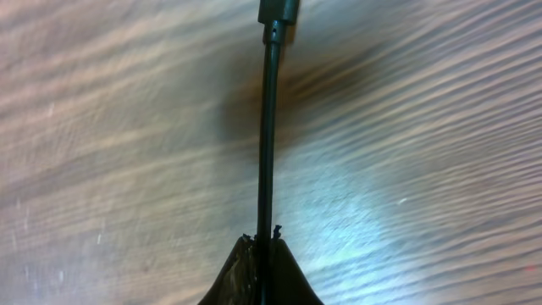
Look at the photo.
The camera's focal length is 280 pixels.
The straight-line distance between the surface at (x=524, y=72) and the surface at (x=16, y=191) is 24 centimetres.
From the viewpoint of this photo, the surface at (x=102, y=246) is 15 centimetres away.
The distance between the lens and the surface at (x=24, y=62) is 12 centimetres.
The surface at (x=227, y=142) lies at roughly 12 centimetres from the camera.
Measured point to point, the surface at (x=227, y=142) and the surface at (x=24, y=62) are 9 centimetres apart.
